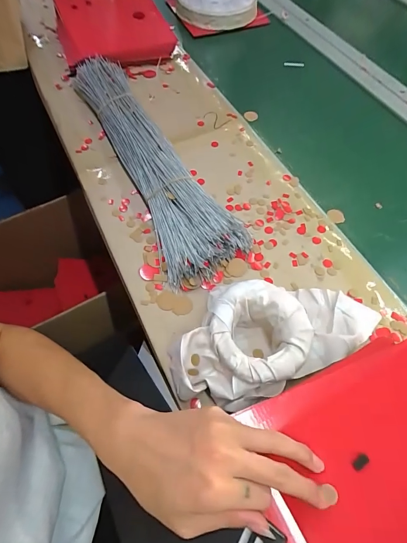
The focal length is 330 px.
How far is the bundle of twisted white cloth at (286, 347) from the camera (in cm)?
40.4
